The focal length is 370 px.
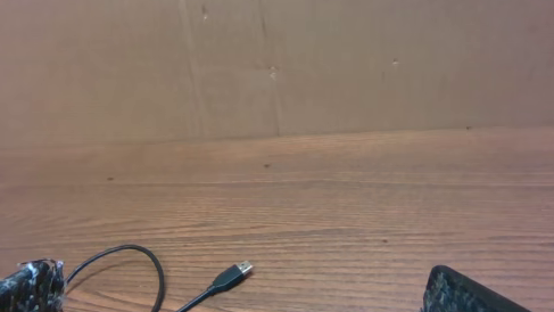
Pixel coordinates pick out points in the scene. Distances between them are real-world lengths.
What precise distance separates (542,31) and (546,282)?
35.6 centimetres

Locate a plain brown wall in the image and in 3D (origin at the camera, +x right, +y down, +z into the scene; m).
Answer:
(342, 37), at (0.100, -0.182, 0.569)

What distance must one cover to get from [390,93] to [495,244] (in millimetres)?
293

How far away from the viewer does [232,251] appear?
1.317 feet

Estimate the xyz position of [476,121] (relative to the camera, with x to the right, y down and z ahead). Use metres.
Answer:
(0.300, -0.053, 0.581)

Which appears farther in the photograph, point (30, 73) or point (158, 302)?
point (30, 73)

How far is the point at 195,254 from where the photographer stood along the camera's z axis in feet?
1.324

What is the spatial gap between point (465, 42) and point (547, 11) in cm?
9.6

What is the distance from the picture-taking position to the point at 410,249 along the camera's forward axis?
0.369 m

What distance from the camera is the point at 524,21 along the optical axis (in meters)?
0.510

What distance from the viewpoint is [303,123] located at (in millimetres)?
646

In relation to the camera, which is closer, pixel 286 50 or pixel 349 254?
pixel 349 254

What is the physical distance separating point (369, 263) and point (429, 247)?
61 millimetres

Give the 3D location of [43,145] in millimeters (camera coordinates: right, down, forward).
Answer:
(-542, -25, 813)

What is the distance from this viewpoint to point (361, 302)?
32.2 cm

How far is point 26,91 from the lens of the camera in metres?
0.755

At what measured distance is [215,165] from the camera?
596 mm

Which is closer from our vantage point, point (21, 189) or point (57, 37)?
point (21, 189)
